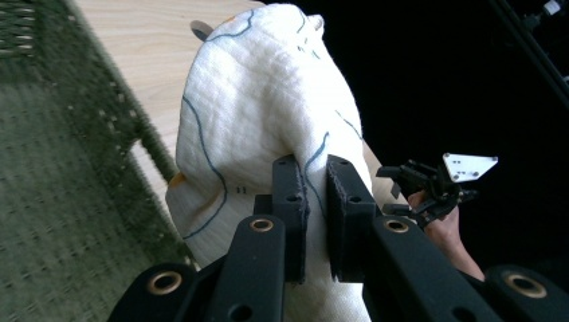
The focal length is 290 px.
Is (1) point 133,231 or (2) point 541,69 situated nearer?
(1) point 133,231

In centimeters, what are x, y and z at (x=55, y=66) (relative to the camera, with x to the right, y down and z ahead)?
(-19.8, -8.2, 25.0)

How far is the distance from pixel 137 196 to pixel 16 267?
90 mm

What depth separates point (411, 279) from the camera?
5.4cm

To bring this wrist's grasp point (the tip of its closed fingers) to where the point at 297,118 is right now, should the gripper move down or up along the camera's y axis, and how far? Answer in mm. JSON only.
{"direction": "up", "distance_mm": 22}

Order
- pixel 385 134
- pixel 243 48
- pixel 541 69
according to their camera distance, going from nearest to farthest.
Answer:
pixel 243 48, pixel 541 69, pixel 385 134

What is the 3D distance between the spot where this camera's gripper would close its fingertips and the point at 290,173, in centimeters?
2.3

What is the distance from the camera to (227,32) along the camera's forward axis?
13.1 centimetres

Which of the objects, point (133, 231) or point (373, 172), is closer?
point (133, 231)

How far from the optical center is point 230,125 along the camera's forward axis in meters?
0.116

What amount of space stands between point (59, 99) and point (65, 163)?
6.4 centimetres

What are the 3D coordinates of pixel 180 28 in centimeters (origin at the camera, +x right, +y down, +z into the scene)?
(-15.6, -19.8, 43.4)

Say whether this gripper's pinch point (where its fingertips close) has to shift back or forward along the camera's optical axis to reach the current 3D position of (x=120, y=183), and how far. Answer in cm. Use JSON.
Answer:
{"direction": "forward", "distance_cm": 13.3}

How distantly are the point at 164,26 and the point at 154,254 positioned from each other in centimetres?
32.5

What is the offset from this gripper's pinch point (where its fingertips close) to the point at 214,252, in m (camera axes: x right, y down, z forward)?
(-0.040, 0.032, 0.013)

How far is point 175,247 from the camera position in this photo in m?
0.223

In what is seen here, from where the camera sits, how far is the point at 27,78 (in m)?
0.266

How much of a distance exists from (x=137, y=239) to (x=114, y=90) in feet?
0.443

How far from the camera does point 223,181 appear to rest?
121 millimetres

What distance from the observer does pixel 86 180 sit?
25.7cm

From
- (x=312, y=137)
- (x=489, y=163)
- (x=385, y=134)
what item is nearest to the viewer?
(x=312, y=137)

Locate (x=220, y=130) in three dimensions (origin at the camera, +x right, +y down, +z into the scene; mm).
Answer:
(-25, -12, 115)

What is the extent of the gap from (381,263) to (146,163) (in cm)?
29.4

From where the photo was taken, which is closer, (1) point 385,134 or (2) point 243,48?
(2) point 243,48

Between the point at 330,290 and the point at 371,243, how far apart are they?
0.026 metres

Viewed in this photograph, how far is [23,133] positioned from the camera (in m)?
0.244

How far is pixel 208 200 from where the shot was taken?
0.432ft
